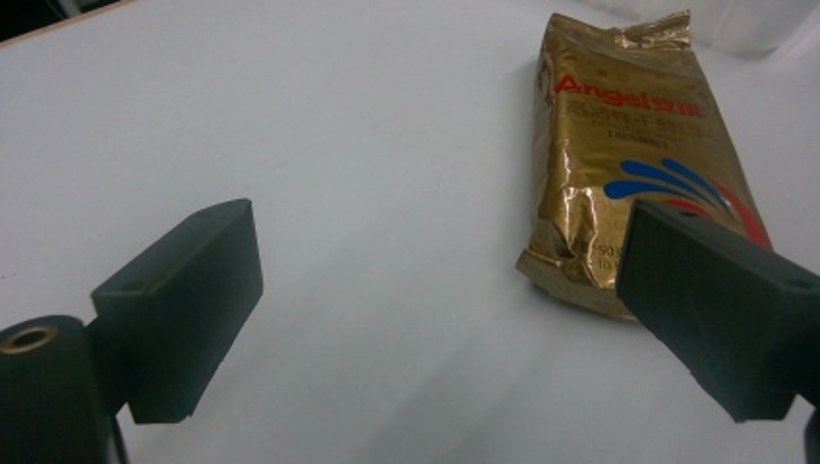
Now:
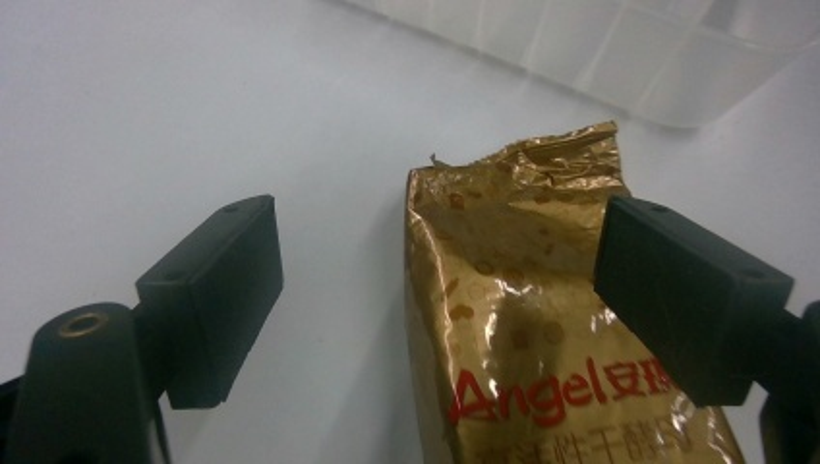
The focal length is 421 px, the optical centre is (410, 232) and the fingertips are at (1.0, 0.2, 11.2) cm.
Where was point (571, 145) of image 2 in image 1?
[656, 28]
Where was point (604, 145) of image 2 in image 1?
[679, 29]
